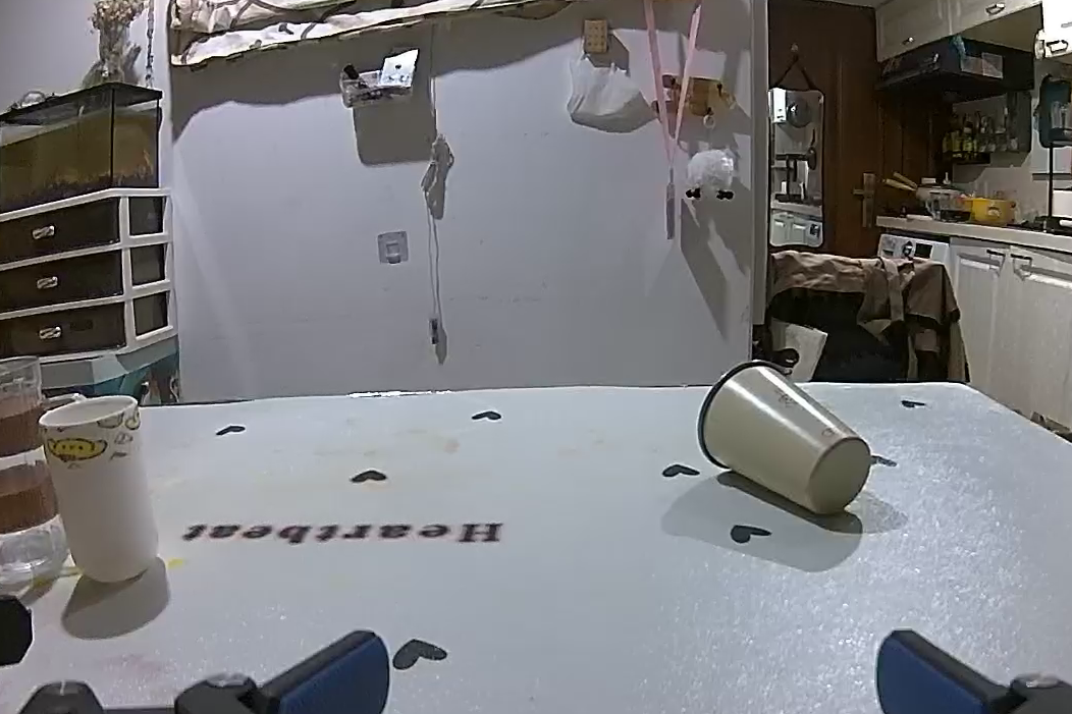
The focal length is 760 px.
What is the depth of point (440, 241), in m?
1.33
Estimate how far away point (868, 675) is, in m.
0.32
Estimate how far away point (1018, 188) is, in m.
2.82
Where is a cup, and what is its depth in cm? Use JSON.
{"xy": [787, 451], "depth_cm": 48.3}
